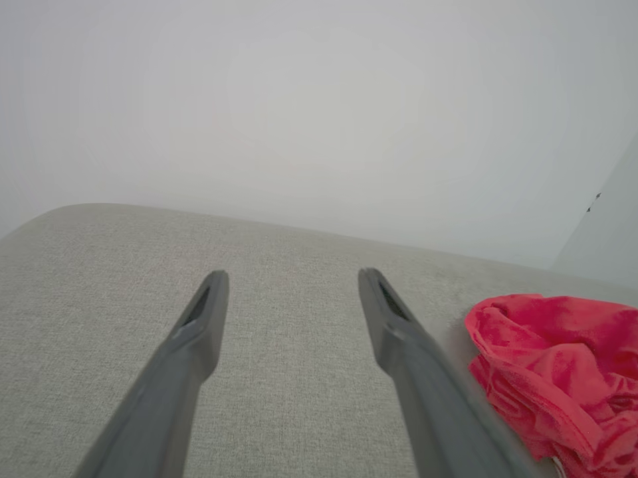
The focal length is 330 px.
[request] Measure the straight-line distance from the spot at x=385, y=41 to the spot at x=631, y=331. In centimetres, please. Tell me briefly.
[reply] approx 49.9 centimetres
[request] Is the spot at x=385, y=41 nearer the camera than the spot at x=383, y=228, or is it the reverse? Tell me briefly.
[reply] The spot at x=385, y=41, I think.
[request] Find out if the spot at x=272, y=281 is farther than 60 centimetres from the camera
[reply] No
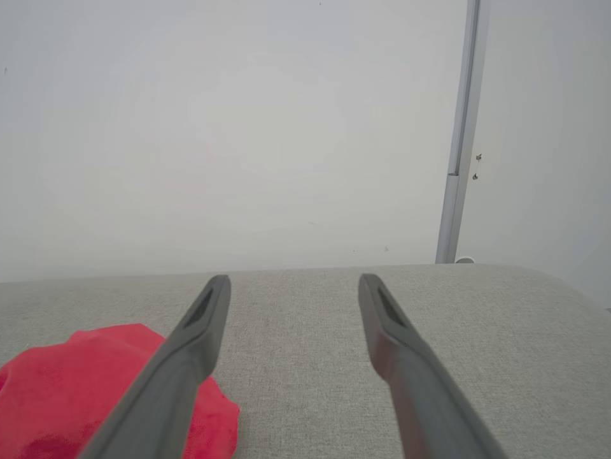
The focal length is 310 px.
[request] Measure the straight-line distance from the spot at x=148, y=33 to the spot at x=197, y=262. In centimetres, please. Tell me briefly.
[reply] approx 41.9 centimetres
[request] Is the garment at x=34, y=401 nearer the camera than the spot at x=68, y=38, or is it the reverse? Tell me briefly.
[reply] The garment at x=34, y=401, I think.
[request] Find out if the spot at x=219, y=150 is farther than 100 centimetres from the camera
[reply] No
